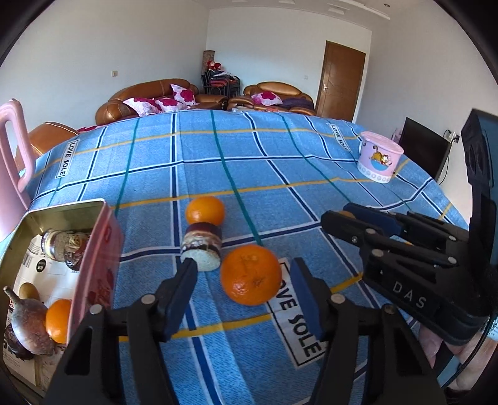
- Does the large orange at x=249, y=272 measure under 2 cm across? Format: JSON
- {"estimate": false}
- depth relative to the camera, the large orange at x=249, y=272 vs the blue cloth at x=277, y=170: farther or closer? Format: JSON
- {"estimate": "closer"}
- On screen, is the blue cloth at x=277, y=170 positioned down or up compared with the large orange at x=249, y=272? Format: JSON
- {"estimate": "up"}
